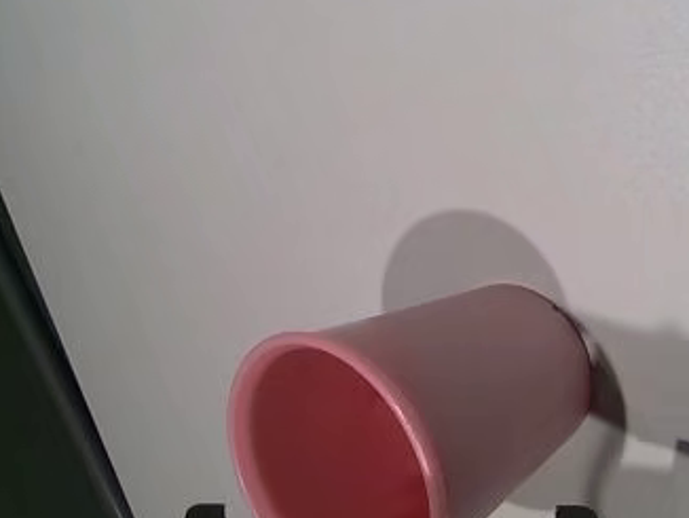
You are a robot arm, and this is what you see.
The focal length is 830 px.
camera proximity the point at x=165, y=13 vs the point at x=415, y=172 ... The point at x=415, y=172.
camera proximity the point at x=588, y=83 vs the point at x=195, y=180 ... The point at x=588, y=83.
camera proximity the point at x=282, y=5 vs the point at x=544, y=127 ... The point at x=544, y=127.
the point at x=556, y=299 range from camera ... 0.233 metres.
